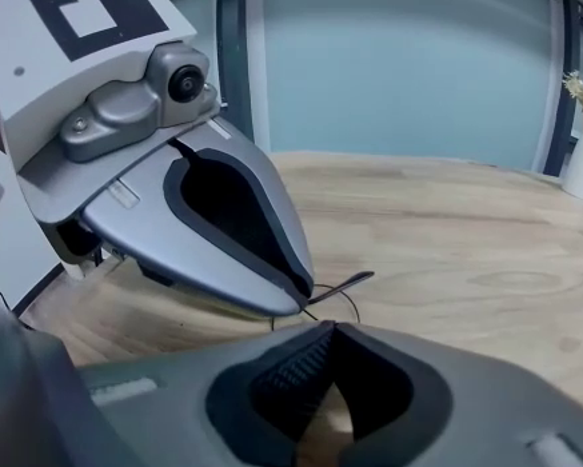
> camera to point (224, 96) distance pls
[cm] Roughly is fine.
Approximately 80 centimetres
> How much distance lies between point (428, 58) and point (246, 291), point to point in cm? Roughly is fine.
Approximately 107 centimetres
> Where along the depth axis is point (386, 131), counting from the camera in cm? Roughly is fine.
Approximately 78 centimetres
